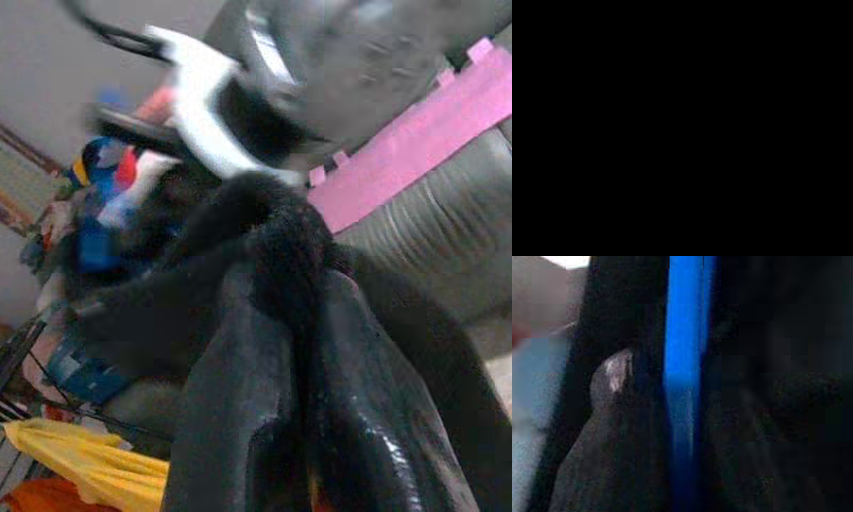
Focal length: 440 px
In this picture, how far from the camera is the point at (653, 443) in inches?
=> 2.7 inches
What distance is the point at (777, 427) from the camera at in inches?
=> 3.0 inches
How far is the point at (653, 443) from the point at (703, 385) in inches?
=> 0.7 inches
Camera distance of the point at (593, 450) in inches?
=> 2.6 inches
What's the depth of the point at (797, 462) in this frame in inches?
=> 2.8 inches
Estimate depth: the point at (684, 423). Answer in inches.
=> 3.1 inches
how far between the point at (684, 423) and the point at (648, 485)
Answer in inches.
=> 0.7 inches
